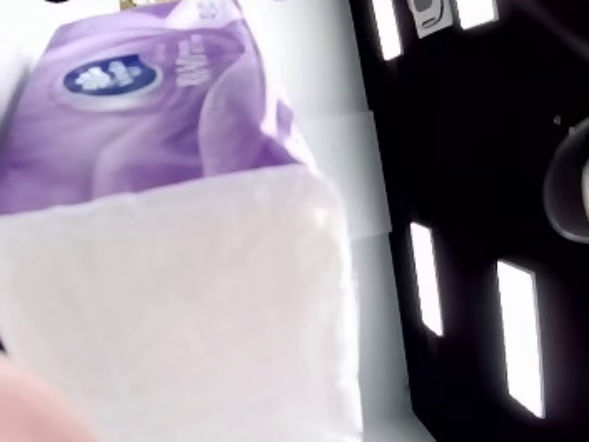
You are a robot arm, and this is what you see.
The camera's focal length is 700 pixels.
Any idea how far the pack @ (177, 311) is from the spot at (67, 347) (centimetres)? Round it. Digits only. 2
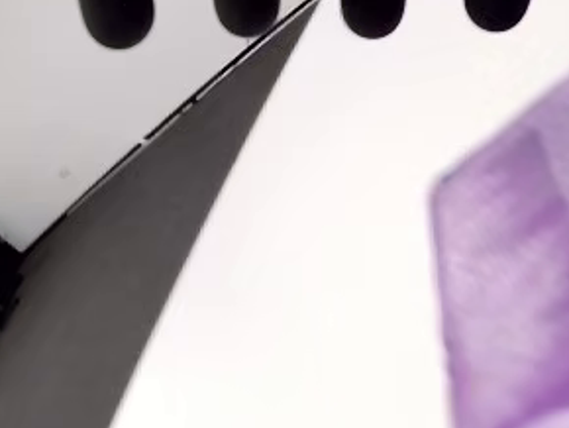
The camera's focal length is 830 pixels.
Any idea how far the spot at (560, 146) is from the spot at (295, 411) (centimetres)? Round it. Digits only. 22
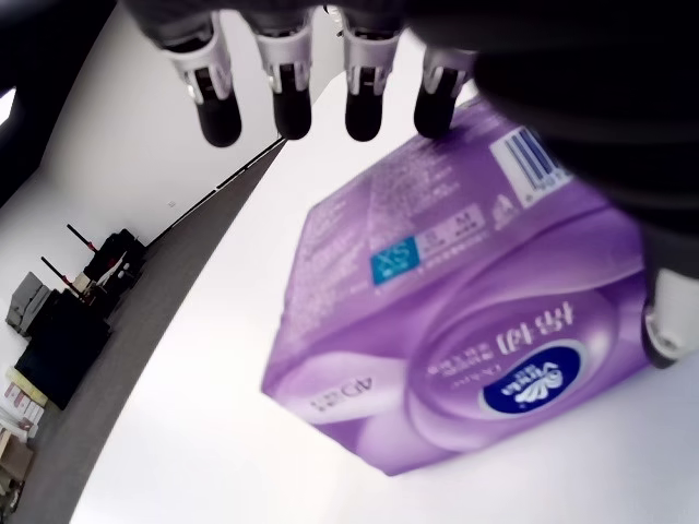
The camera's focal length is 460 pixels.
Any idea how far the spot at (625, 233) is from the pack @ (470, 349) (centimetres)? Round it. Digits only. 5
